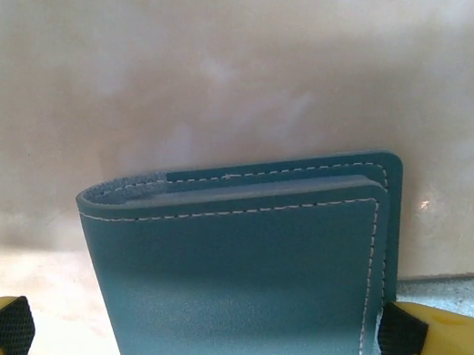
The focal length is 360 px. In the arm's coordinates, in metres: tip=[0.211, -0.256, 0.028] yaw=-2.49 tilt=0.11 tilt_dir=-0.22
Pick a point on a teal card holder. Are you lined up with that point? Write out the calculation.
Teal card holder: pixel (246, 275)
Going straight down, the gripper lands at: (205, 317)
Gap right in the picture ≈ 0.010 m
Gap up in the picture ≈ 0.015 m
Picture right, in the arm's axes = (cos(yaw), sin(yaw)) = (cos(-2.49), sin(-2.49)) = (-0.795, -0.606)
Picture up, in the arm's axes = (-sin(yaw), cos(yaw)) = (0.606, -0.795)
Move = gap right × picture right + gap up × picture up = 0.010 × (-0.795, -0.606) + 0.015 × (0.606, -0.795) = (0.001, -0.018) m
Target = tip + move = (0.211, -0.256) + (0.001, -0.018) = (0.212, -0.274) m
Distance to move = √(0.001² + (-0.018)²) = 0.018 m
Lined up (within 0.02 m)? 0.018 < 0.02, so yes
